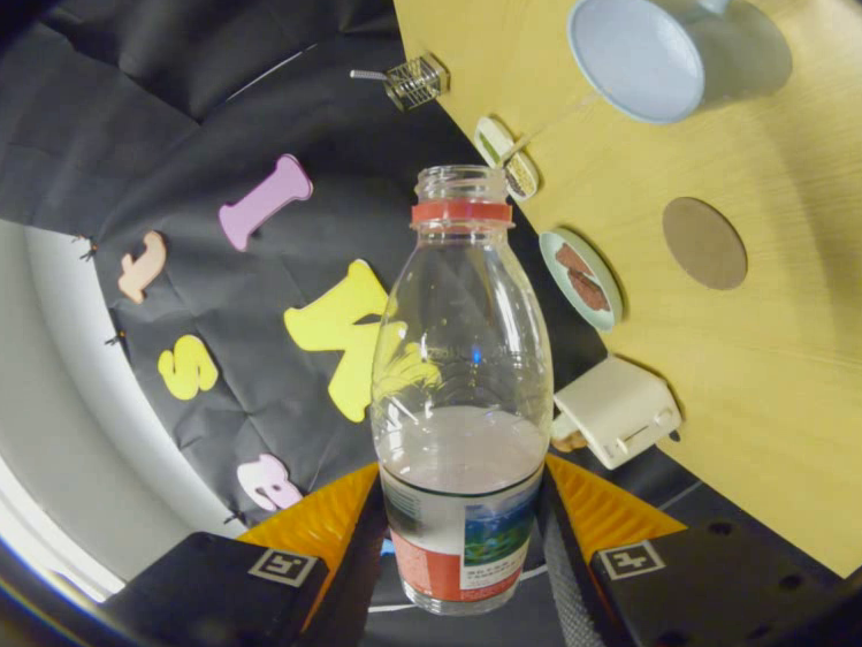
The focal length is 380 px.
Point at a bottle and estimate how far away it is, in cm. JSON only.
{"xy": [464, 368], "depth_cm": 9.8}
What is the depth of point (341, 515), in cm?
9.5
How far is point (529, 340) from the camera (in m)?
0.10
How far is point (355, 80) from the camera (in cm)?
77.8
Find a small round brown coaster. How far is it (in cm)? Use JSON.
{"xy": [704, 242], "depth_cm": 26.5}
